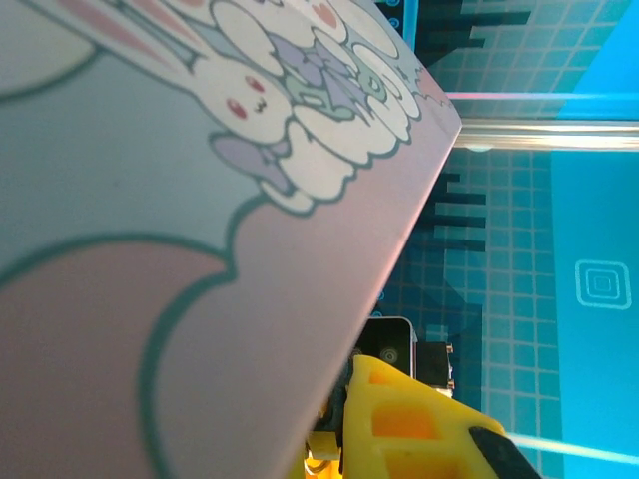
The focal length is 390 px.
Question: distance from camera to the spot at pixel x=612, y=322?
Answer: About 23.3 inches.

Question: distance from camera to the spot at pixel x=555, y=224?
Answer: About 25.7 inches.

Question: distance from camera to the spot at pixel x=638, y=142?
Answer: About 25.6 inches.

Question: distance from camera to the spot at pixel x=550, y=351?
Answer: About 23.4 inches.

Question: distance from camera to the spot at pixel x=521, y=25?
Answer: About 20.1 inches.

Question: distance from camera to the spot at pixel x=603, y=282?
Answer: About 24.1 inches.

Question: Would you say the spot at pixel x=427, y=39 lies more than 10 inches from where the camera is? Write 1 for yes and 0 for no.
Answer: 1

